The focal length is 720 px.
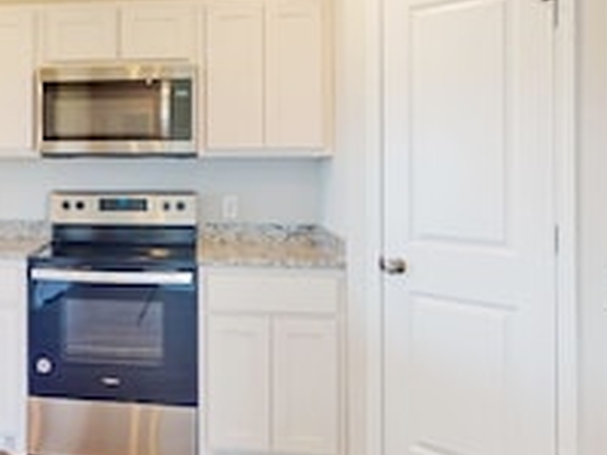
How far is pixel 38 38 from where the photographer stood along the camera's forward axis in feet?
11.1

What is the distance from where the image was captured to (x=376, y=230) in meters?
3.19

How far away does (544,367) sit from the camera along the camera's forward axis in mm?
2866

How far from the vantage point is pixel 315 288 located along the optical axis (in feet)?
10.9

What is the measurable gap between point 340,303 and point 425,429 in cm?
56

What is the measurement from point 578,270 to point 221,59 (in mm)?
1707

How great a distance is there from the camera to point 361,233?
325 cm

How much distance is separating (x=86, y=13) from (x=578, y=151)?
214 cm

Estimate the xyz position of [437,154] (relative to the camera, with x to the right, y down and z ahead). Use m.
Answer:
(0.45, -0.29, 3.03)

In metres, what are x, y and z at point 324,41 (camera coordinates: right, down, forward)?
(0.06, -0.89, 3.56)

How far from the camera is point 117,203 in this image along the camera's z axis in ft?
12.2

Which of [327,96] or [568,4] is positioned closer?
[568,4]

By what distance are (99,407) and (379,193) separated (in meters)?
1.54

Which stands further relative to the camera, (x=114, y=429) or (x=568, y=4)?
(x=114, y=429)

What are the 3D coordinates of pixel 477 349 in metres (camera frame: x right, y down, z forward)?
(0.55, 0.42, 3.00)

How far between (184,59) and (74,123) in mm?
626

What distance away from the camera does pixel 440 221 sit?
3043 mm

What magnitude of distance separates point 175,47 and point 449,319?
169cm

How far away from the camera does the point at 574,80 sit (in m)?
2.73

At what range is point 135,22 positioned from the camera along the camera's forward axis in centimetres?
344

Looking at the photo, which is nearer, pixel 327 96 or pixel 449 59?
pixel 449 59
